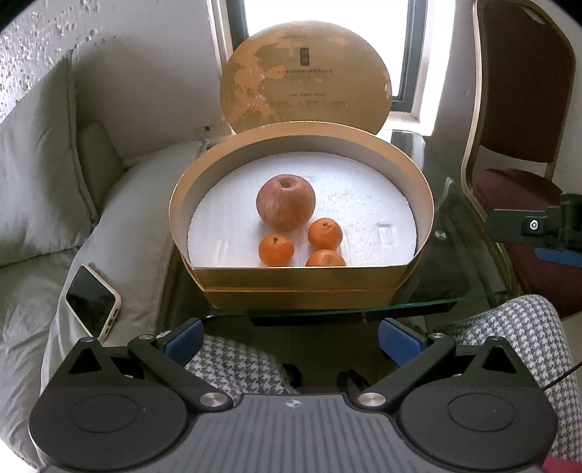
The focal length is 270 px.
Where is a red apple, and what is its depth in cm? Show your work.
Pixel: (286, 199)
Edges: (260, 217), (311, 187)
Size in pixels = sqrt((311 - 260)^2 + (217 - 187)^2) = 59 px
Physical size ≈ 8.0 cm
Distance from the camera = focal length * physical size / size in pixels = 270 * 8.0 / 59 = 36.6 cm
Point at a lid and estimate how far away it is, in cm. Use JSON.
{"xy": [294, 71], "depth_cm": 47.5}
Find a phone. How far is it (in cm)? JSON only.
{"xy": [91, 299], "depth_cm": 33.6}
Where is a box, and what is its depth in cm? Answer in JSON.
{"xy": [348, 286], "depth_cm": 29.2}
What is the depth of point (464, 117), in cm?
50.5
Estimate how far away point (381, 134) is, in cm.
60.9
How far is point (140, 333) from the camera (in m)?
0.323
